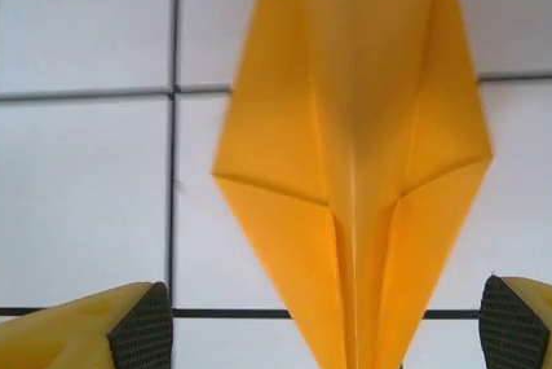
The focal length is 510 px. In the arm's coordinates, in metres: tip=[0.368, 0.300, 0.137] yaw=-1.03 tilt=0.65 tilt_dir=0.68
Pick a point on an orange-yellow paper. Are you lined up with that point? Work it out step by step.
Orange-yellow paper: at (354, 154)
Going straight down, the gripper lands at: (355, 254)
Error right in the image: about 0.001 m
Error up in the image: about 0.039 m
Image right, in the arm's axes = (cos(yaw), sin(yaw)) = (cos(-1.03), sin(-1.03)) = (0.515, -0.857)
Image up, in the arm's axes = (-sin(yaw), cos(yaw)) = (0.857, 0.515)
Move = error right * image right + error up * image up = 0.001 * (0.515, -0.857) + 0.039 * (0.857, 0.515) = (0.034, 0.019) m
Goal = tip + move = (0.368, 0.300) + (0.034, 0.019) = (0.402, 0.319) m
Distance to move = sqrt(0.034^2 + 0.019^2) = 0.039 m
Lined up (within 0.02 m)? 0.039 >= 0.02, so no
